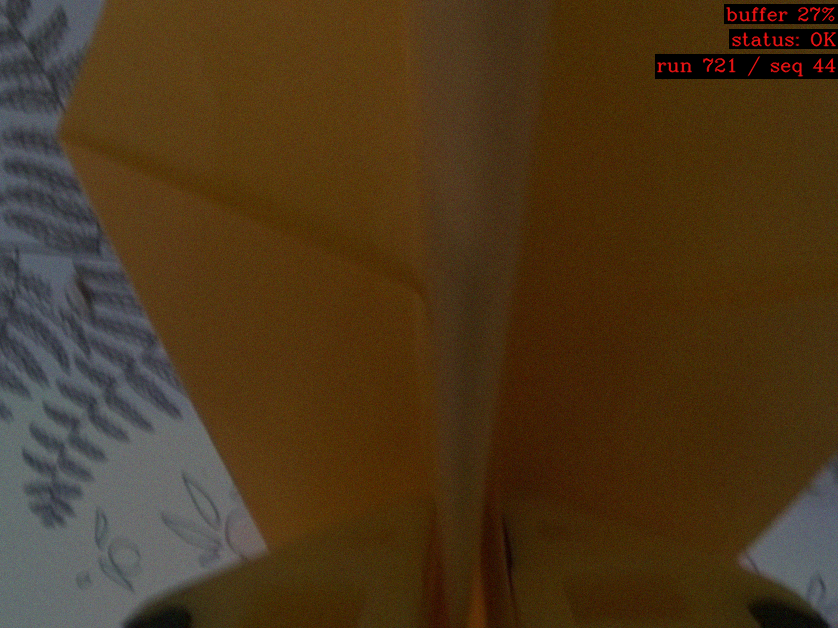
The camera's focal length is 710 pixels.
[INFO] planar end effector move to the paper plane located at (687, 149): right by 0.026 meters, up by 0.048 meters
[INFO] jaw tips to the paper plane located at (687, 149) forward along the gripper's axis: 0.012 meters
